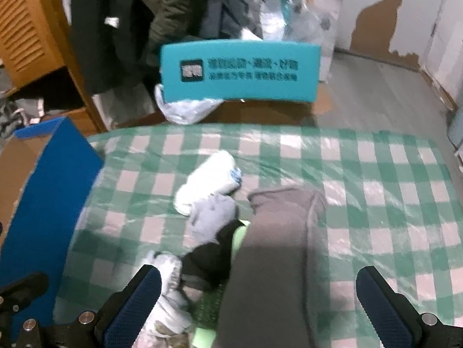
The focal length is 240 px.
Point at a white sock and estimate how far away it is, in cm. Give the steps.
Position in the image: (219, 174)
Edge pixels: (174, 198), (235, 165)
Span in the image = sqrt((235 - 174)^2 + (198 - 165)^2) = 69 px
Physical span ≈ 8.5 cm
Depth = focal length * physical span / span in the image = 240 * 8.5 / 69 = 29.6 cm
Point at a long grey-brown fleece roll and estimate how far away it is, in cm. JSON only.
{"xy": [265, 328], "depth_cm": 19.4}
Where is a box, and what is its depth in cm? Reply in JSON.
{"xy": [225, 69], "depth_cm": 43.2}
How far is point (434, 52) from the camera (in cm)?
102.1
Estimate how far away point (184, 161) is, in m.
0.329
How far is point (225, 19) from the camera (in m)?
0.391
